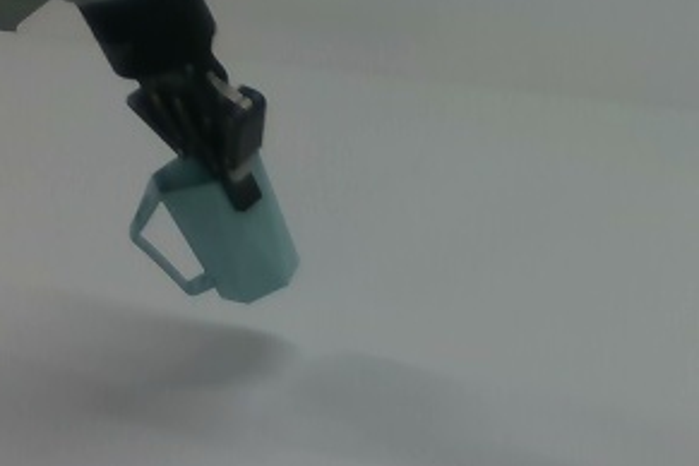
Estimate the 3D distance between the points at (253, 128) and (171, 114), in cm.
6.0
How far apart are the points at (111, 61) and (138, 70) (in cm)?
2.2
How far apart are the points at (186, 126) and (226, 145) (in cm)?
4.1
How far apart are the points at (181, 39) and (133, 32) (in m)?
0.030
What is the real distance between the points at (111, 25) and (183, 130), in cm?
10.1
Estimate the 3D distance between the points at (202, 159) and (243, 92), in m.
0.084
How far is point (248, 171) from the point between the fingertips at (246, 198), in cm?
2.9
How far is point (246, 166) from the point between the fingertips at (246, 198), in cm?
3.2
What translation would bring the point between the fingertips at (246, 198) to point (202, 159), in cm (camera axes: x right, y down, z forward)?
-2.7, -2.7, -2.2
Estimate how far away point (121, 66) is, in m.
0.936
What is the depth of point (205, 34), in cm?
94.1
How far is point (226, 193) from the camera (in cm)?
101.5
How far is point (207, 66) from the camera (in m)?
0.945
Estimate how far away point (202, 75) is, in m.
0.938
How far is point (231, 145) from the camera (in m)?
0.961
